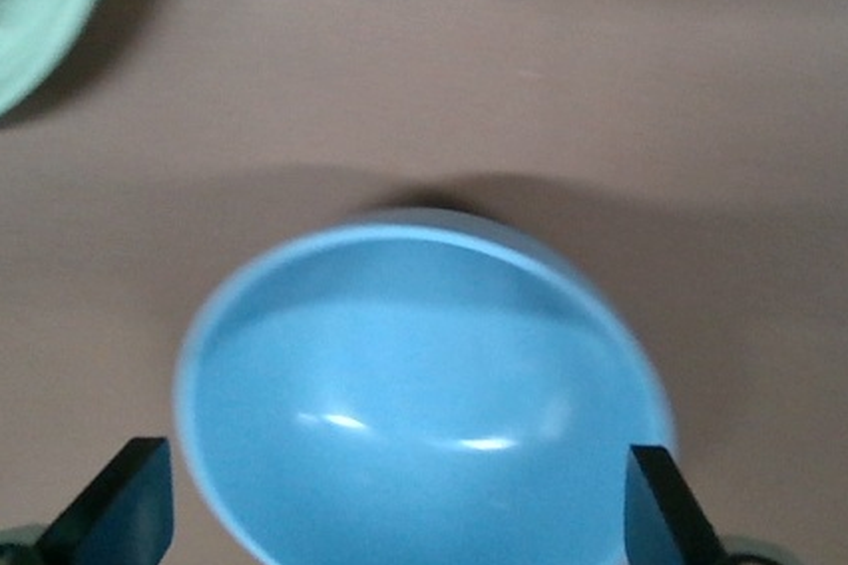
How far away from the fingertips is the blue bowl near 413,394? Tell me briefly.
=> The straight-line distance between the gripper tips and the blue bowl near 413,394 is 9.9 cm.
